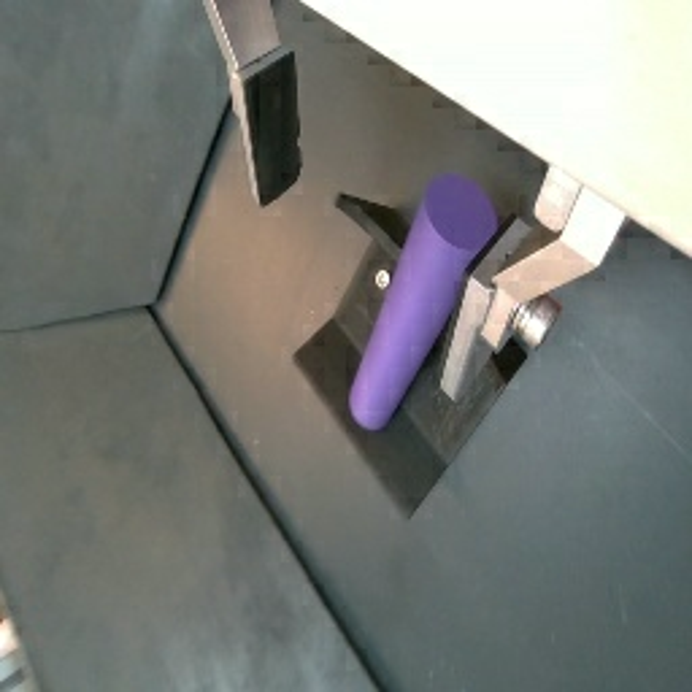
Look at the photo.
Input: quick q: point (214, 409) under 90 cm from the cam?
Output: Yep
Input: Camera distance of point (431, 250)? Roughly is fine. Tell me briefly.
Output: 18 cm from the camera.
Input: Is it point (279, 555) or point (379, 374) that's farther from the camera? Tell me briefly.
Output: I think point (279, 555).
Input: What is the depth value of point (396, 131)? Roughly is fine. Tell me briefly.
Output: About 30 cm.
